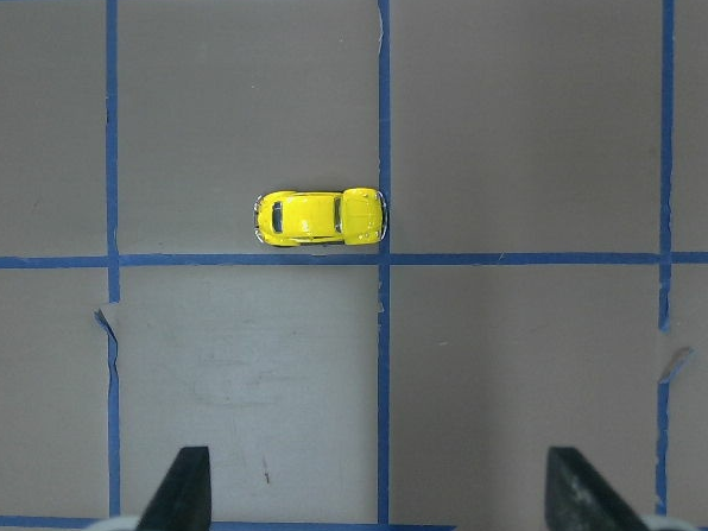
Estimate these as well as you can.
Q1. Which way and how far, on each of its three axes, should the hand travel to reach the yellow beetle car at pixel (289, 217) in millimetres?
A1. Go 49 mm to the left, 61 mm up and 295 mm forward.

